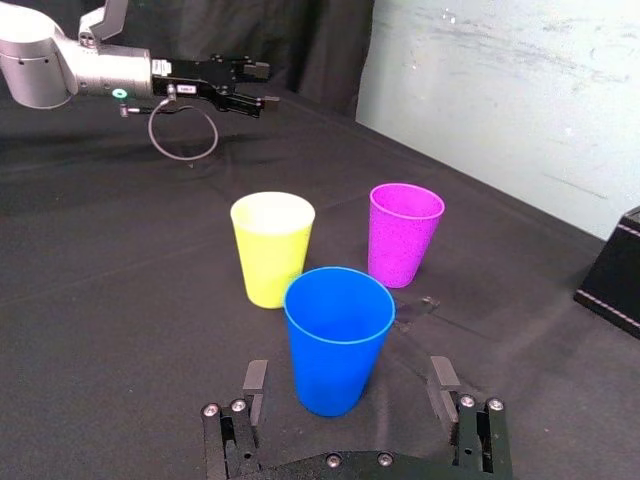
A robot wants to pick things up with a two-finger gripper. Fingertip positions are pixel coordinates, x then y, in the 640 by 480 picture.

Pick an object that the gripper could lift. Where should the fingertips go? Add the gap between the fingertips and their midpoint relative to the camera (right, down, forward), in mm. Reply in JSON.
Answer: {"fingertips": [[266, 324], [404, 346]], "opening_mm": 85, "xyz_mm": [7, 54, 241]}

